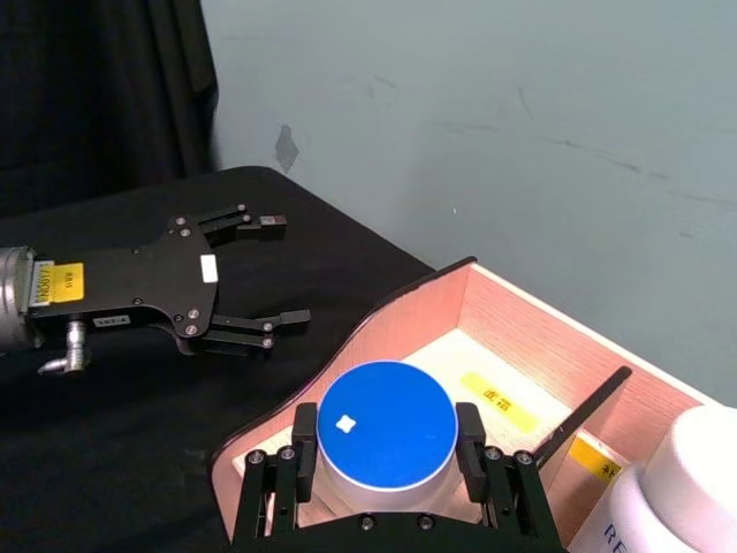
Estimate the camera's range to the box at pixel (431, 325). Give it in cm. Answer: It's about 30cm away.
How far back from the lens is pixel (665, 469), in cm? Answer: Somewhere near 13cm.
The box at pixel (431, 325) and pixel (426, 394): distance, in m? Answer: 0.14m
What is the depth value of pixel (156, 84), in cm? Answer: Roughly 76cm.
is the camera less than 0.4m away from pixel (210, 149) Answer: No
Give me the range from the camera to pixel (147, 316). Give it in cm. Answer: Roughly 26cm.
